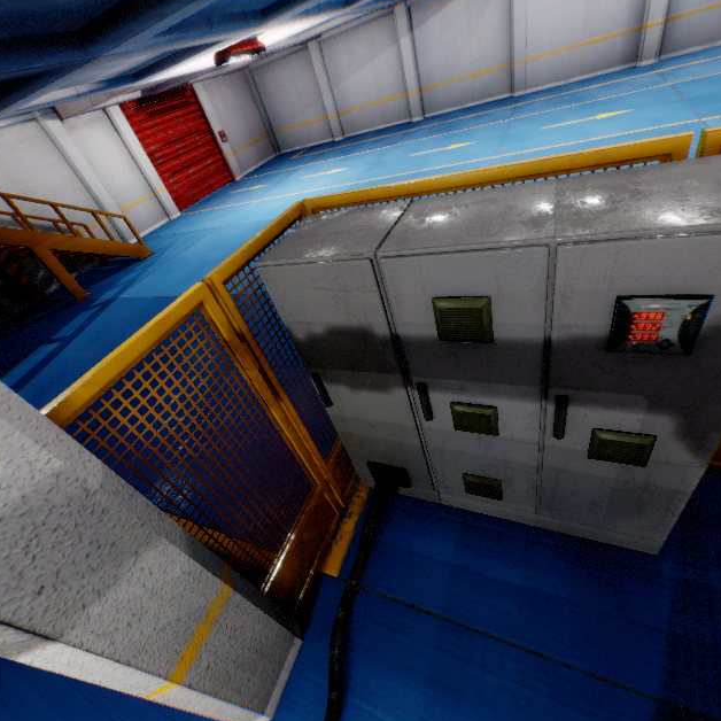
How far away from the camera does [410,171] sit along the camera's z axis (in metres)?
10.4

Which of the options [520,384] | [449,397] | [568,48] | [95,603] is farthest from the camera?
[568,48]

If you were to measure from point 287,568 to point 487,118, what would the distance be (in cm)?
1496

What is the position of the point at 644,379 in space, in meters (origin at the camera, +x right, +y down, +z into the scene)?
(1.16, 0.08, 1.50)

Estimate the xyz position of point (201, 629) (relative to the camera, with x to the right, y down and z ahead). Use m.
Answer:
(-0.75, 1.26, 1.73)

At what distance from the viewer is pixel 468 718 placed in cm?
203

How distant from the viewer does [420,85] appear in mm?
15340

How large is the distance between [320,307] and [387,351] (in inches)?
16.7

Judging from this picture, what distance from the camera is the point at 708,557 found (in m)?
2.26

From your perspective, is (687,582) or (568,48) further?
(568,48)

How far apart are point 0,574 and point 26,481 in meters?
0.26

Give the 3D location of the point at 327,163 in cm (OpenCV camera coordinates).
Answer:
(-129, -774, 1438)

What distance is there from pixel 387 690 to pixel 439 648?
1.26 ft

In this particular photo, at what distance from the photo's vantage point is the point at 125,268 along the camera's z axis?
10.9 m

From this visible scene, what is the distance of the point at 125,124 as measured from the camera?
12.6 m

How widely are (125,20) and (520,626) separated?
672cm

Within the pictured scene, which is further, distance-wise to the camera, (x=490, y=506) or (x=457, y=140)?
(x=457, y=140)

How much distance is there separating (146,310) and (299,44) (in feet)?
44.9

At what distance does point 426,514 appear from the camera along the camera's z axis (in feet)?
9.62

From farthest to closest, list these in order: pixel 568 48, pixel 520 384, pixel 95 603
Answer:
1. pixel 568 48
2. pixel 520 384
3. pixel 95 603

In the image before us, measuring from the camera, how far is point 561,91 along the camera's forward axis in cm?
1277

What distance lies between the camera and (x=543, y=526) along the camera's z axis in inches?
103

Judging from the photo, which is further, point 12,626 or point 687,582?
point 687,582
